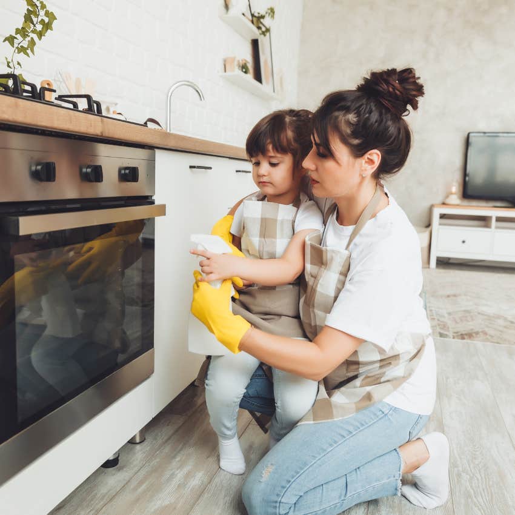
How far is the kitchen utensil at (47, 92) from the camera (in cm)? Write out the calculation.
Endpoints: (45, 79), (50, 101)
True size ≈ 6.9 cm
Apparent size = sqrt((50 - 45)^2 + (101 - 79)^2) = 23 px
Focal length ≈ 500 px
Distance from the camera = focal length * true size / apparent size = 500 * 6.9 / 23 = 150.0 cm
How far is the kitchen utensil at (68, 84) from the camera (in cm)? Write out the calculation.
Endpoints: (66, 72), (72, 93)
True size ≈ 7.4 cm
Apparent size = sqrt((72 - 66)^2 + (93 - 72)^2) = 22 px
Distance from the camera = focal length * true size / apparent size = 500 * 7.4 / 22 = 168.2 cm
